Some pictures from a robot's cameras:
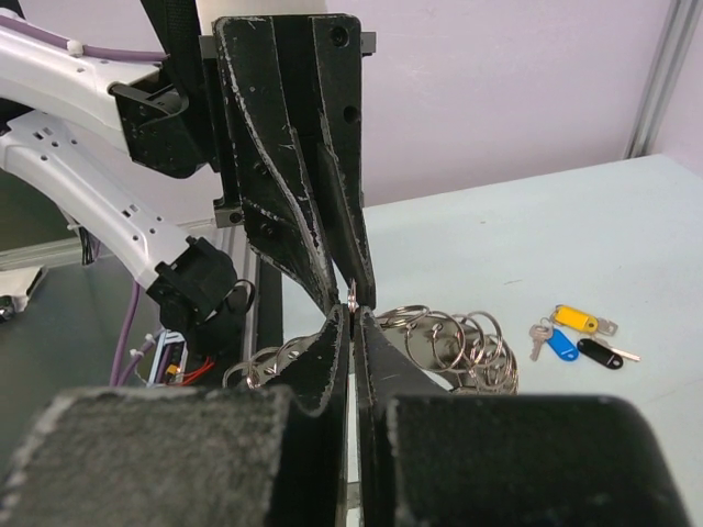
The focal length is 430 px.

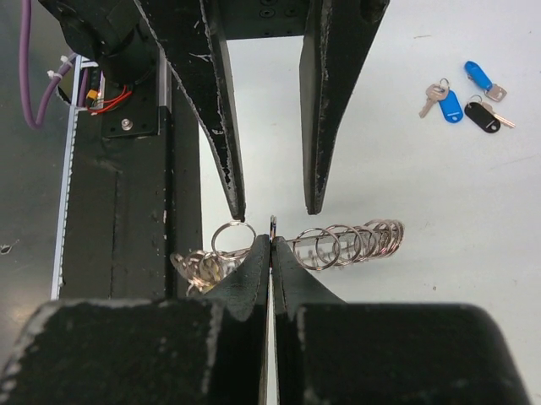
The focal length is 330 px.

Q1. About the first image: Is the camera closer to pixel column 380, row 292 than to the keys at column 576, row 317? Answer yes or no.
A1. No.

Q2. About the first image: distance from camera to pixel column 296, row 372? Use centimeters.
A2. Looks like 8.9 cm.

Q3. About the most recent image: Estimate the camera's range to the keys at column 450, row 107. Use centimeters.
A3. Maybe 41.0 cm.

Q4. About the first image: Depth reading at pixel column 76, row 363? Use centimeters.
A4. 56.9 cm or so.

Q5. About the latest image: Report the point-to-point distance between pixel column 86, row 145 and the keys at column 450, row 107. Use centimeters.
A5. About 45.9 cm apart.

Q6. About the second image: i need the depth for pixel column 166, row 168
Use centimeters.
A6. 40.0 cm or so.

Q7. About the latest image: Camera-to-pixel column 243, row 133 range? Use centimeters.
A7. Its depth is about 41.5 cm.

